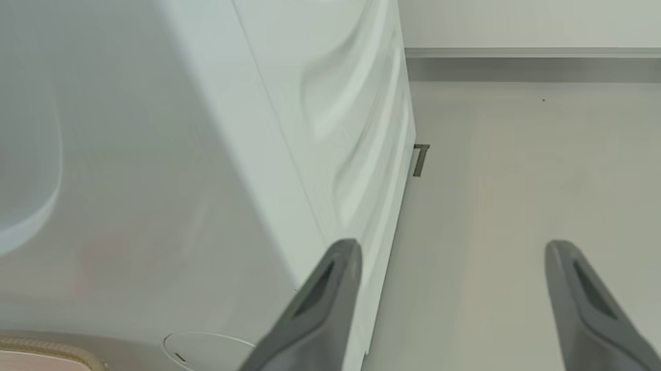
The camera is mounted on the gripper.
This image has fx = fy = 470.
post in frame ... no
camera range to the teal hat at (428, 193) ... not found
Euclidean distance the spot at (585, 178) to the spot at (586, 111) ... 19 cm
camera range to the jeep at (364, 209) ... no jeep visible
depth reading for the machine at (252, 58) ... 30 cm
